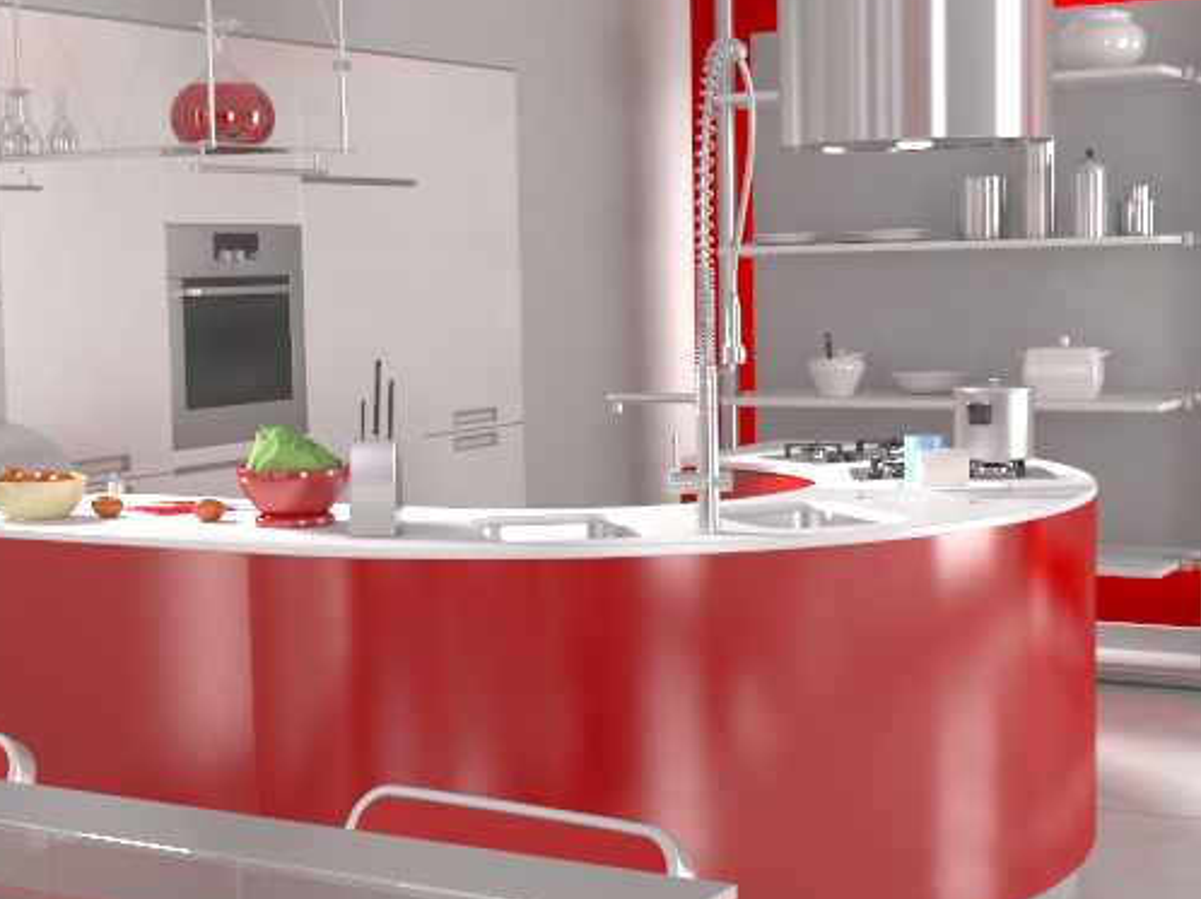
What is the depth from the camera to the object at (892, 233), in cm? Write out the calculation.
Edge pixels: (848, 235), (926, 231)
Physical size across the line of sight ≈ 25.7 cm
Apparent size = √((926 - 848)² + (235 - 231)²) = 78 px
Focal length ≈ 2140 px
Depth = focal length × physical size / apparent size = 2140 × 25.7 / 78 = 705.1 cm
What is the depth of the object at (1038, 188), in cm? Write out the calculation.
Edge pixels: (1037, 139), (1037, 238)
Physical size across the line of sight ≈ 31.5 cm
Apparent size = 238 - 139 = 99 px
Depth = focal length × physical size / apparent size = 2140 × 31.5 / 99 = 680.9 cm
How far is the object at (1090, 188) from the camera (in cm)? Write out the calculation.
Edge pixels: (1089, 148), (1093, 239)
Physical size across the line of sight ≈ 28.2 cm
Apparent size = √((1093 - 1089)² + (239 - 148)²) = 91 px
Depth = focal length × physical size / apparent size = 2140 × 28.2 / 91 = 663.2 cm
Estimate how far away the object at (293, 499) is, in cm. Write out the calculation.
Edge pixels: (238, 478), (348, 476)
Physical size across the line of sight ≈ 22.0 cm
Apparent size = √((348 - 238)² + (478 - 476)²) = 110 px
Depth = focal length × physical size / apparent size = 2140 × 22.0 / 110 = 428.0 cm
